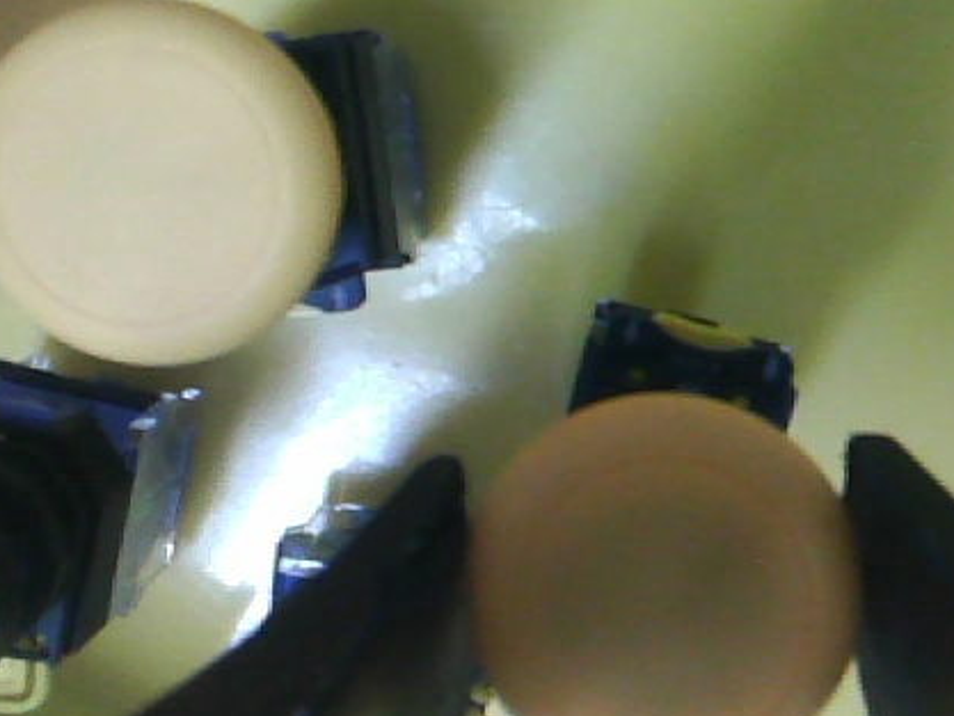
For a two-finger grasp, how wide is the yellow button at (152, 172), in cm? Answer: Approx. 3.7 centimetres
